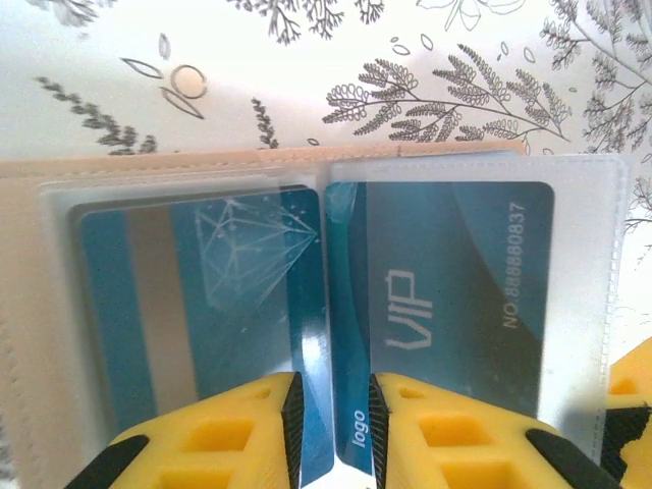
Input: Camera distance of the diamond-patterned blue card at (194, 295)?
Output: Its depth is about 8.7cm.
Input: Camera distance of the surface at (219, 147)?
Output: Its depth is about 9.5cm.
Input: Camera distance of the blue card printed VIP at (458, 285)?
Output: Its depth is about 8.6cm.
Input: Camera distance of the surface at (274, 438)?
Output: Its depth is about 6.6cm.
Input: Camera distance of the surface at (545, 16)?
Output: Its depth is about 14.2cm.
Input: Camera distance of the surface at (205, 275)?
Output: Its depth is about 8.7cm.
